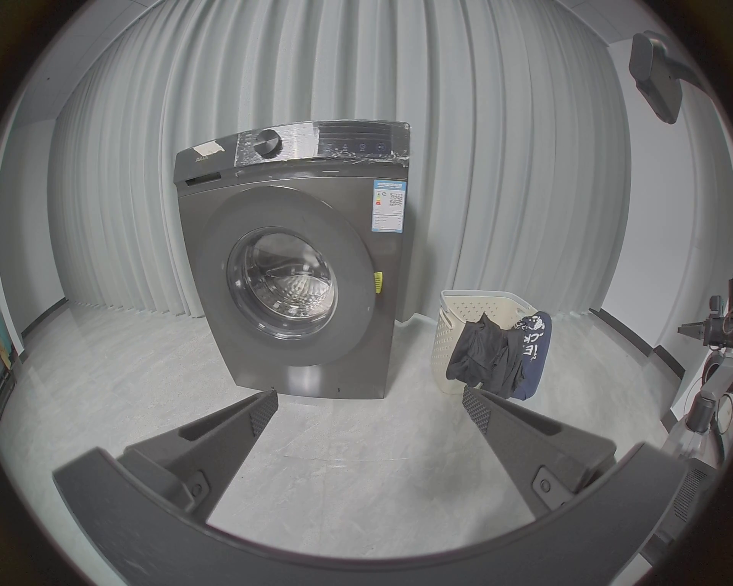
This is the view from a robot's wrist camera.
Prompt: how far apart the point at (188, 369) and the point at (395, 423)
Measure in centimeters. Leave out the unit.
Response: 95

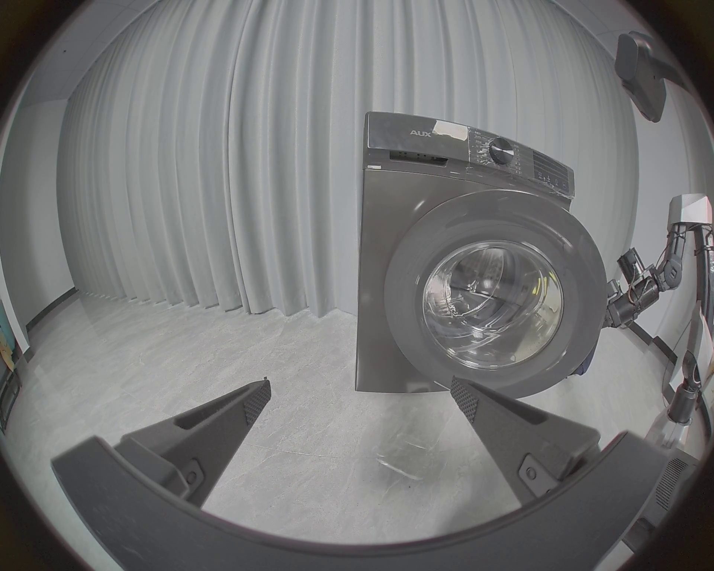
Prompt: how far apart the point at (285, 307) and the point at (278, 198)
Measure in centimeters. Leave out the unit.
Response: 59

